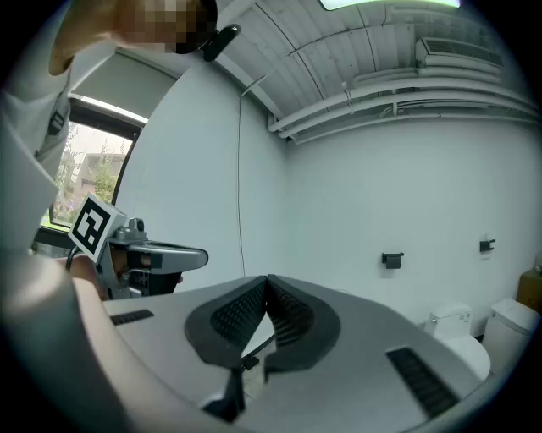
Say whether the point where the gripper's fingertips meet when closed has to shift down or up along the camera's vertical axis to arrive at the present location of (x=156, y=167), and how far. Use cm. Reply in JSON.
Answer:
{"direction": "up", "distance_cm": 30.9}

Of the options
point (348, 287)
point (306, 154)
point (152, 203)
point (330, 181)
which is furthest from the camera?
point (306, 154)

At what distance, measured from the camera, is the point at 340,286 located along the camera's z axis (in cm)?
109.1

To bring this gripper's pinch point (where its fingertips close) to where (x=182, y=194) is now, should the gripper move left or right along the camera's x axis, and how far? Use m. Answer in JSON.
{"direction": "left", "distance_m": 0.500}

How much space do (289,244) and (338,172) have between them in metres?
1.03

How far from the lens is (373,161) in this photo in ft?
3.47

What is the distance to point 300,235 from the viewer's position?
4.812 feet

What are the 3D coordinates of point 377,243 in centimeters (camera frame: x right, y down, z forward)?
(98.1, 27.1, 95.8)

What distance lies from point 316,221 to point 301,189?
17.92 inches

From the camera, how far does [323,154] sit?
143.3 cm

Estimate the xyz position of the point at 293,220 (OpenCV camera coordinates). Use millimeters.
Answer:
(285, 71, 1556)

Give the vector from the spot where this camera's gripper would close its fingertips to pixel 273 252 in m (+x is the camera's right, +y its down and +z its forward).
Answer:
(0.046, 0.343, 1.194)

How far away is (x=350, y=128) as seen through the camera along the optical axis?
1245mm

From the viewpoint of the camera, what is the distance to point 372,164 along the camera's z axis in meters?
1.07

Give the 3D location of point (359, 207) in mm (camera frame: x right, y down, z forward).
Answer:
(879, -68, 1112)

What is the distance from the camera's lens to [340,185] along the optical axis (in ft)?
4.15

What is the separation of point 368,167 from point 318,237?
0.91 m

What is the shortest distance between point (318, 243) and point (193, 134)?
58.11 inches

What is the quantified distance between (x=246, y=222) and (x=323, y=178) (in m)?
1.02

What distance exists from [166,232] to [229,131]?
36.25 inches

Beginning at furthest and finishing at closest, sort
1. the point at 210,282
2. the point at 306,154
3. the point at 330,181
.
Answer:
the point at 306,154 > the point at 330,181 > the point at 210,282

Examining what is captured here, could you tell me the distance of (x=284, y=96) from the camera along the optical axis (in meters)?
1.25

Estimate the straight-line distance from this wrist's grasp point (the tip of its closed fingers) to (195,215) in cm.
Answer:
74.9

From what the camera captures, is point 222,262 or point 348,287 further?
point 348,287

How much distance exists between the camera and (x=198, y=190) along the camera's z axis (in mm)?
736

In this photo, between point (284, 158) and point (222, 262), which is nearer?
point (222, 262)

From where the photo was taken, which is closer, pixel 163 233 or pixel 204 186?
pixel 163 233
